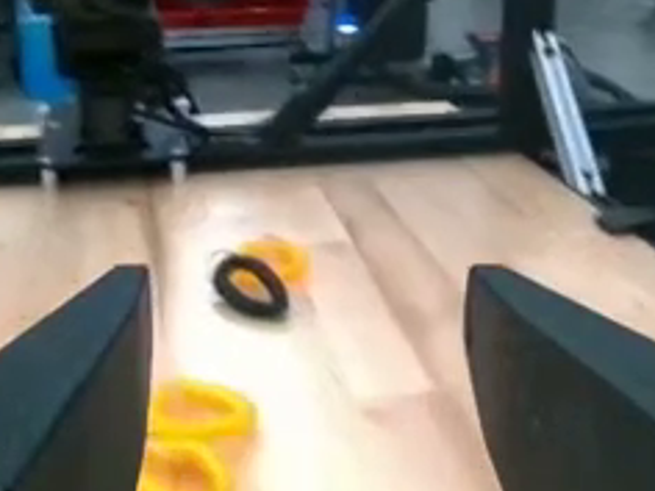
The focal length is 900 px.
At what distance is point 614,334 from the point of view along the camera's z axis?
8.9 cm

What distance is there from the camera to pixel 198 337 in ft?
1.665

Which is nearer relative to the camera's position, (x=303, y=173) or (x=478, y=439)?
(x=478, y=439)

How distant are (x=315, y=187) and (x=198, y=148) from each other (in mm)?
106

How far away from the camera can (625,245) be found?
2.078 ft

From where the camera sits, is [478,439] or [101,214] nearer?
[478,439]

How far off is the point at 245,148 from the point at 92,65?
14.6cm

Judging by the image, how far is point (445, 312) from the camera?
1.781 feet

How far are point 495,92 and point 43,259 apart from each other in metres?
0.464

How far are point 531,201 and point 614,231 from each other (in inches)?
2.94

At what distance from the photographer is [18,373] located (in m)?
0.075

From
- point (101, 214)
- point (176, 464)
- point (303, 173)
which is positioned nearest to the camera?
point (176, 464)

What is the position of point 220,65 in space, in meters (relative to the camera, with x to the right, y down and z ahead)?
(-0.550, -0.921, 4.493)

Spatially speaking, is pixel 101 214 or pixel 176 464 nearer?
pixel 176 464

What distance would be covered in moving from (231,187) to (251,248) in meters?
0.136

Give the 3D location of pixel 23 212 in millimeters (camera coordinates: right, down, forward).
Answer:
(-235, -26, 675)

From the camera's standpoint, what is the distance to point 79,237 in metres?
0.631

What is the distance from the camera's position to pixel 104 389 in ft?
0.264

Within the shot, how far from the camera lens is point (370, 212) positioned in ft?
2.248

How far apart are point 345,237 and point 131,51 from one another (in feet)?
0.788

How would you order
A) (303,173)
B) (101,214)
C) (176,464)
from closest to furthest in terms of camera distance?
(176,464) < (101,214) < (303,173)

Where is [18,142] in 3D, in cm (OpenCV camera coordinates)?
(-27.6, -9.1, 77.1)

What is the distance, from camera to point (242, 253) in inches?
23.53
